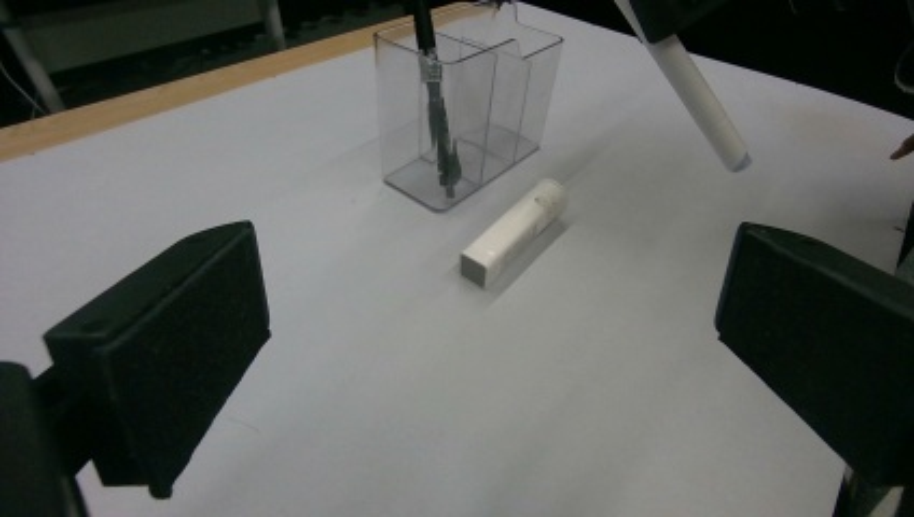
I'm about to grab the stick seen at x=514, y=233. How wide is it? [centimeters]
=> 2.3
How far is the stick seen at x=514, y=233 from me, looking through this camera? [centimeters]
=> 27.2
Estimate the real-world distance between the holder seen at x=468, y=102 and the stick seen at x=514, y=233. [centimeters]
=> 8.1
